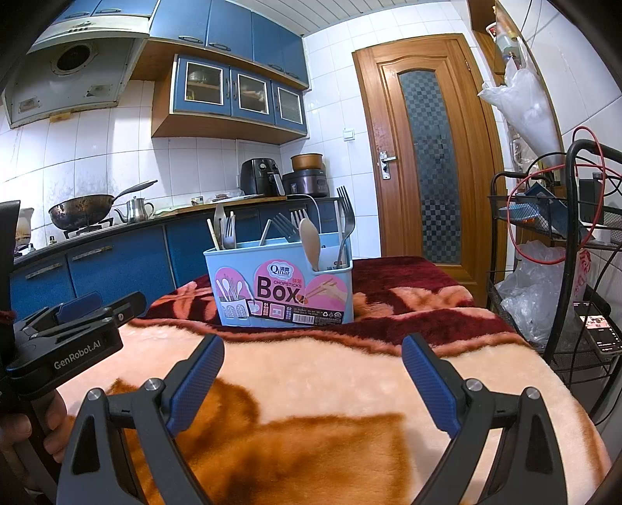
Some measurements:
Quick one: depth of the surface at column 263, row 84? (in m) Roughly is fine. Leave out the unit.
1.23

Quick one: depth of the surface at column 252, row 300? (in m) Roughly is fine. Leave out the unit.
0.29

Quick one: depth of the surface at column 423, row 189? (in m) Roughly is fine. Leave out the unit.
1.28

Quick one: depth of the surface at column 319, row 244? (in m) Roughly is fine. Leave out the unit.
0.26

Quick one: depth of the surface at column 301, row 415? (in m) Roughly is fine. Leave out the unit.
0.15

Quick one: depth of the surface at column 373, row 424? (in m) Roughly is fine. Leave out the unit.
0.13

